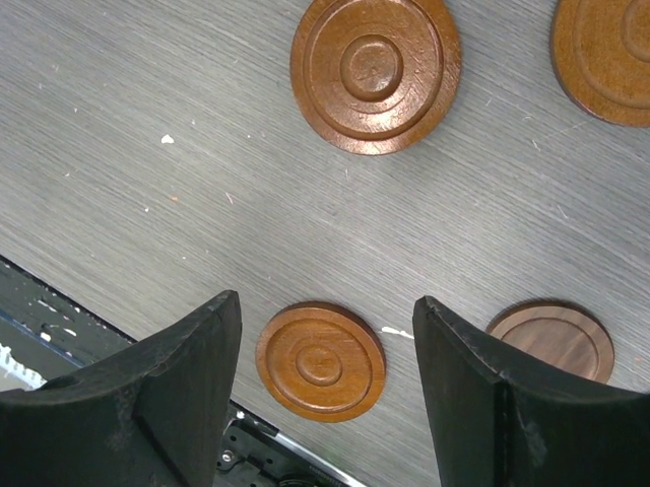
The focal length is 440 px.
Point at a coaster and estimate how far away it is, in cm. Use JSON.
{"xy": [320, 359], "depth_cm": 36.3}
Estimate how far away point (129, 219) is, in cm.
37.0
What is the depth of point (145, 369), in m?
0.082
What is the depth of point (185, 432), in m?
0.094
